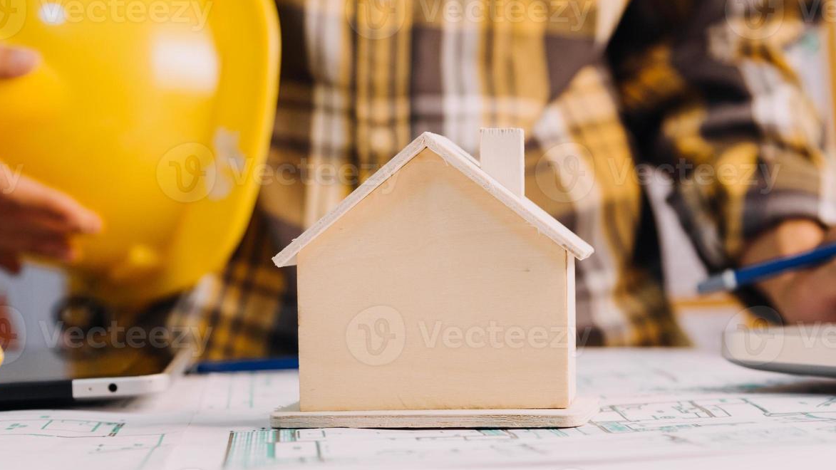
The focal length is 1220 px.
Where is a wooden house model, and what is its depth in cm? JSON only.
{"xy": [437, 288], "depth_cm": 42.1}
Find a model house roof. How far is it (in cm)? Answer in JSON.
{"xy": [468, 172], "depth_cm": 41.3}
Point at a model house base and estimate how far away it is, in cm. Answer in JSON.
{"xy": [439, 416], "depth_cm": 41.2}
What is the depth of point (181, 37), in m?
0.648
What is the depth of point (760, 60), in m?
0.877
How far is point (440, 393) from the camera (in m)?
0.420
